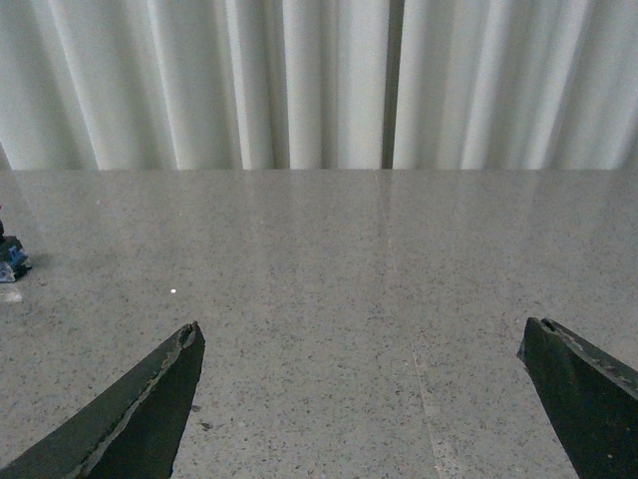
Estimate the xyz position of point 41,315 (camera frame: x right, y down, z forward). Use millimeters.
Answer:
(-248, 64, 350)

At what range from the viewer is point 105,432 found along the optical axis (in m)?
0.063

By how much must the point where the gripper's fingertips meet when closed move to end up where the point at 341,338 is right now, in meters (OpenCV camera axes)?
(0.010, 0.054, 0.222)

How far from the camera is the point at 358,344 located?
31.6 cm

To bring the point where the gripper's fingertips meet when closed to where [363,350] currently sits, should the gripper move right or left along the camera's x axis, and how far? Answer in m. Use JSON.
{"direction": "right", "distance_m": 0.026}

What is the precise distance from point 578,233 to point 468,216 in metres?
0.127

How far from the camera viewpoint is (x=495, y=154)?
0.674m

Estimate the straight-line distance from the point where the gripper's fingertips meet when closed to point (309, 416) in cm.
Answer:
18.5

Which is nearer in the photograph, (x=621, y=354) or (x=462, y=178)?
(x=621, y=354)

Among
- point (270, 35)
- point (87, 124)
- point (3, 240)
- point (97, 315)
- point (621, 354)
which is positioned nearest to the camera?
point (621, 354)

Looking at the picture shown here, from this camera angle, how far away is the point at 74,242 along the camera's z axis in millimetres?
461

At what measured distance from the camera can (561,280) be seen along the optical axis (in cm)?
38.8

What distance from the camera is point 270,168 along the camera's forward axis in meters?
0.715

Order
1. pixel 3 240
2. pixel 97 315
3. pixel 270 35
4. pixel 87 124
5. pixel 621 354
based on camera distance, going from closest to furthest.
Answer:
pixel 621 354
pixel 97 315
pixel 3 240
pixel 270 35
pixel 87 124

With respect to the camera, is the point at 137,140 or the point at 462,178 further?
the point at 137,140

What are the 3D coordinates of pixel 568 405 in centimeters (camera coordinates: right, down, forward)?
(5.4, 3.5, 8.4)

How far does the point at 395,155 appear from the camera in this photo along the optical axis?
66.9 centimetres

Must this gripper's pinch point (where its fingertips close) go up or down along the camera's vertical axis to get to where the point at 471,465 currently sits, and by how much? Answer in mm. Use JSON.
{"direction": "down", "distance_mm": 108}

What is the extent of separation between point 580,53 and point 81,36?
0.749 m

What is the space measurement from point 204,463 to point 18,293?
0.276m

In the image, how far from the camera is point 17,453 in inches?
9.47

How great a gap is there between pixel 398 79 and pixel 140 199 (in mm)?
434

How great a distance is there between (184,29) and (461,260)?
524mm

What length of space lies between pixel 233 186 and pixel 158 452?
0.560m

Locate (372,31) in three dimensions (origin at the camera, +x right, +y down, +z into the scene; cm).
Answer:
(7.7, -31.0, 57.6)

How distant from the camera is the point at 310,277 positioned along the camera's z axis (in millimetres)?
396

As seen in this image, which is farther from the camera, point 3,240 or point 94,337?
point 3,240
